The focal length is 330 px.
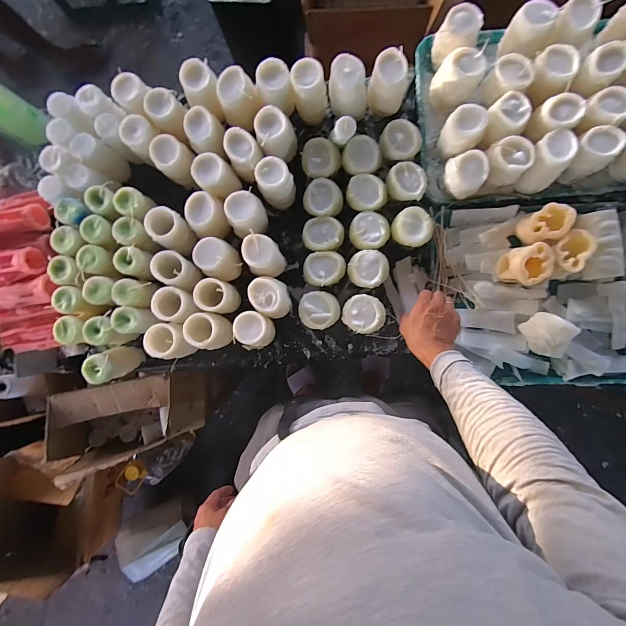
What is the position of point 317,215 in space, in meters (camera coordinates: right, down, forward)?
(0.010, -0.189, 0.630)

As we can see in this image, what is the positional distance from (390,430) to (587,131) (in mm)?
617

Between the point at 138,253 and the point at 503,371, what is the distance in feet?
2.355

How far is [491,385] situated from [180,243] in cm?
58.0

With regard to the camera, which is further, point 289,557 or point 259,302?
point 259,302

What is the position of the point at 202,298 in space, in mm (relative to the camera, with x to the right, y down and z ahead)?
(-192, -26, 576)

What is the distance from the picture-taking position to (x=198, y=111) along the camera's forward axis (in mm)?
592

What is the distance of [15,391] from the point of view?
110.2cm

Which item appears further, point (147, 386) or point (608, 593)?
point (147, 386)

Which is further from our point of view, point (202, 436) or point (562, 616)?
point (202, 436)

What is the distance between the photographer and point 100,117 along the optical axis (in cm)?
61.5

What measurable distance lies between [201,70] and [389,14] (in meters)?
0.647

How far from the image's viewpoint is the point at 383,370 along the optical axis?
1.286 m

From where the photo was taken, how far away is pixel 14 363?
0.699m

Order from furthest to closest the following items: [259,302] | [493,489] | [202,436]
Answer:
[202,436], [259,302], [493,489]

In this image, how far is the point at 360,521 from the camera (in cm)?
24.8

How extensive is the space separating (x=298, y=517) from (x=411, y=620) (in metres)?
0.111

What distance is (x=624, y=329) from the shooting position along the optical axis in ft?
1.913

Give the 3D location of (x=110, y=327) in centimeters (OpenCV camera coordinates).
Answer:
(-35.8, 2.5, 59.3)

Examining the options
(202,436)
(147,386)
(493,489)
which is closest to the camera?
(493,489)

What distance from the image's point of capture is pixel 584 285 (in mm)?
610

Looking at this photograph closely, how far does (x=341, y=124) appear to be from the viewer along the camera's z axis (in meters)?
0.580

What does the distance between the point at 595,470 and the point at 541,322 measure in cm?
107.5
